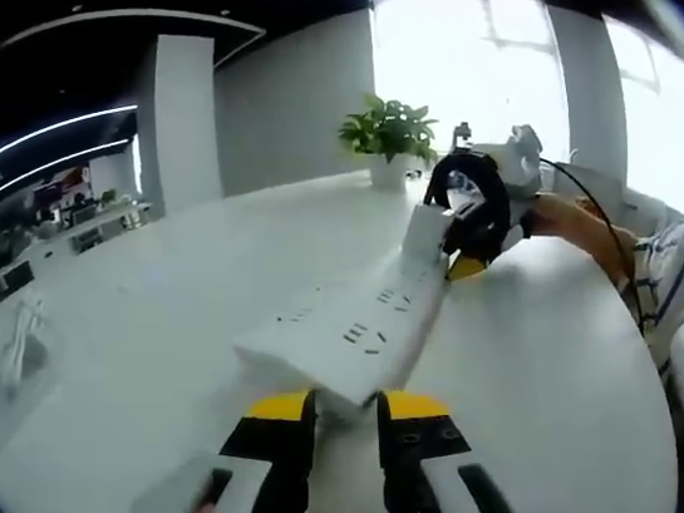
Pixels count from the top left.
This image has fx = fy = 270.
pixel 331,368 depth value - 12 cm
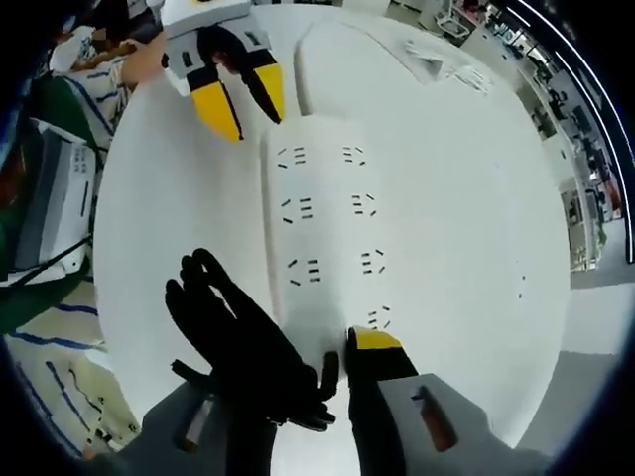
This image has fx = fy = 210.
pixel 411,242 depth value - 20 cm
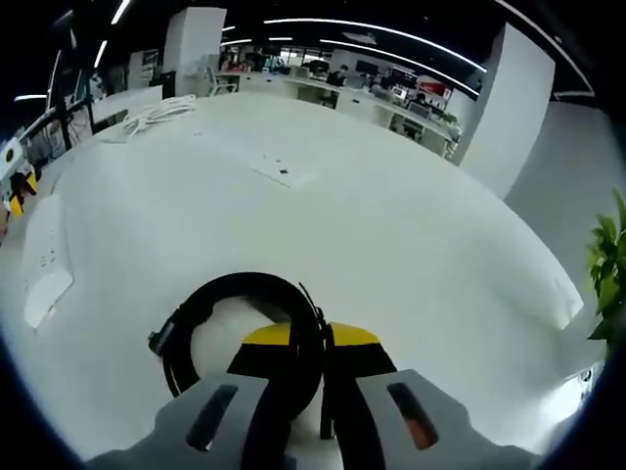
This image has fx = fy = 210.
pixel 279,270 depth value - 17 cm
